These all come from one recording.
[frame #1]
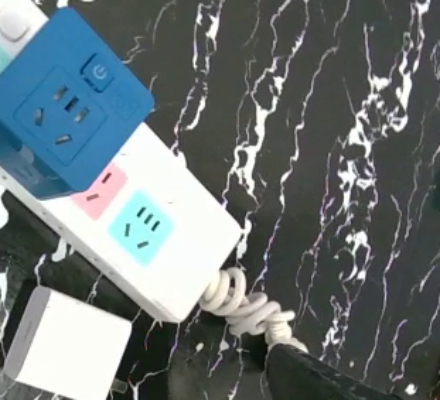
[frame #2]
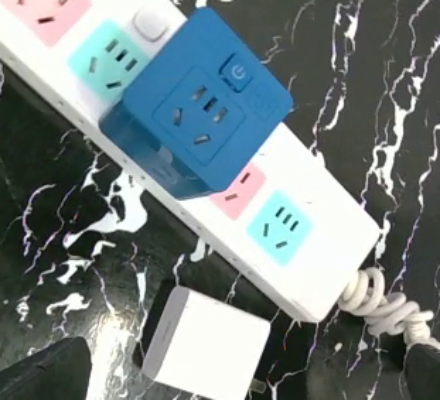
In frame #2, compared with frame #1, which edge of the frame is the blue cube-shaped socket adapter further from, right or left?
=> Left
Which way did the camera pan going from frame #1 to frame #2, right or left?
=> Left
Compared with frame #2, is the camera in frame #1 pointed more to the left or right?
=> Right
